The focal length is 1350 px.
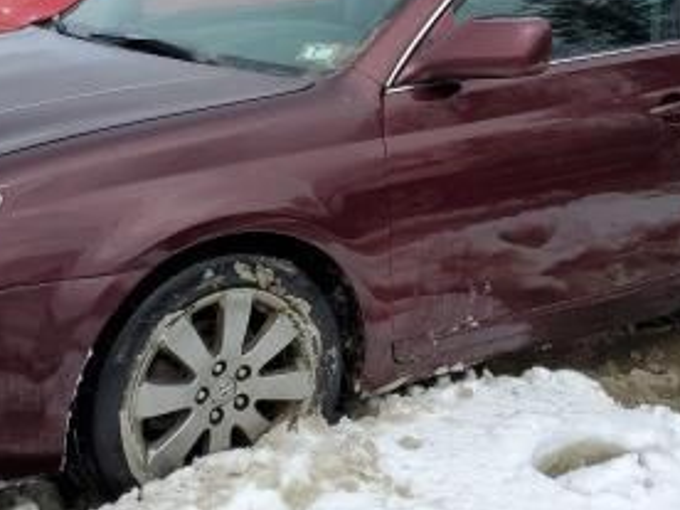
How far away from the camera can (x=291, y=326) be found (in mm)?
3343

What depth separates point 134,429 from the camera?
3135 millimetres

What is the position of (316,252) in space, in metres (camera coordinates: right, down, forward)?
(-0.06, -0.01, 3.36)

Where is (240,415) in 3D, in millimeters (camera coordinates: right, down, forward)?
(-245, 392, 3317)

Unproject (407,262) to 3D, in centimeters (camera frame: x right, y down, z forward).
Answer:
(18, 2, 349)

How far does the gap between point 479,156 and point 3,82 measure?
4.22 feet

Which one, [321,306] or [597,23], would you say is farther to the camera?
[597,23]

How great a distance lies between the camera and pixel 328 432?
11.2 ft

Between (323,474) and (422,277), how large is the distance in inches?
24.0

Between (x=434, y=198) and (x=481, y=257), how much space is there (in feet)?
0.79

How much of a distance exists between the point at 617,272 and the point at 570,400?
41 centimetres

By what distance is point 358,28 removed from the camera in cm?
366

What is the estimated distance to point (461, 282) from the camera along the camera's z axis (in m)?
3.62

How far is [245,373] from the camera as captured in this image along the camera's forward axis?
10.8 ft

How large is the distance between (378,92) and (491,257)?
1.86 feet

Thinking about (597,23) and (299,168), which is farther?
(597,23)

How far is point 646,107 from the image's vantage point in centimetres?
398

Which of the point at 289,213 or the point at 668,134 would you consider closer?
the point at 289,213

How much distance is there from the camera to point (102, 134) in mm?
3120

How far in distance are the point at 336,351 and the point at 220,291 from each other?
41 centimetres

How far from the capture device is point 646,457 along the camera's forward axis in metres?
3.49
